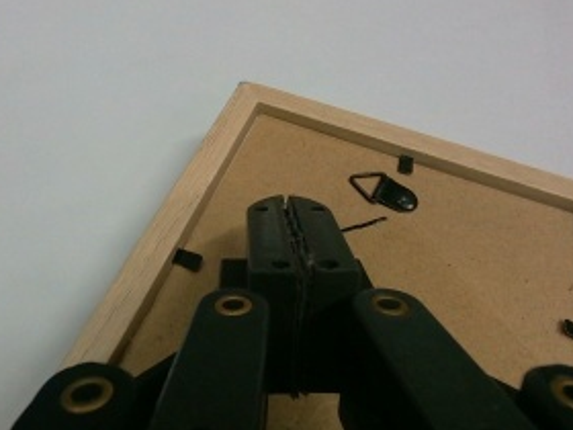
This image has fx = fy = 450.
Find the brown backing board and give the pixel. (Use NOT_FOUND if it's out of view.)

473,261

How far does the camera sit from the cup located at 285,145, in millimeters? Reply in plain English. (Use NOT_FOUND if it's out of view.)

NOT_FOUND

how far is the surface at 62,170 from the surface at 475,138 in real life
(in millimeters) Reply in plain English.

Estimated: 165 millimeters.

